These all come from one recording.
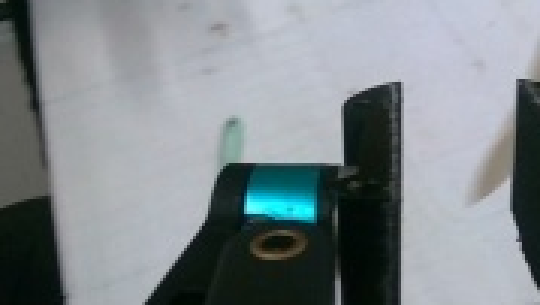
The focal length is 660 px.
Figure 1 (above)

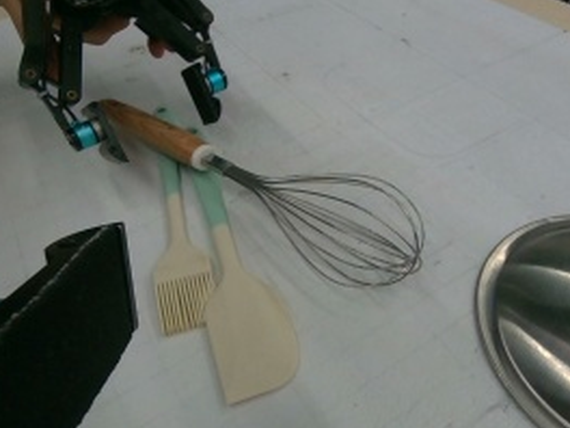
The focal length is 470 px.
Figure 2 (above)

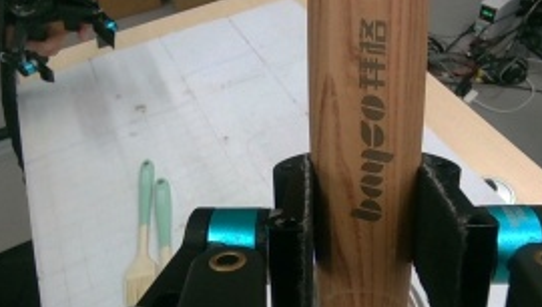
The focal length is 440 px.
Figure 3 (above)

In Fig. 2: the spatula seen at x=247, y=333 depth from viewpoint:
235 mm.
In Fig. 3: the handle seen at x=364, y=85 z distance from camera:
84 mm.
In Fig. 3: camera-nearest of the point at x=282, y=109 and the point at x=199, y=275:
The point at x=199, y=275.
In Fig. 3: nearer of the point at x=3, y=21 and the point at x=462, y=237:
The point at x=462, y=237.
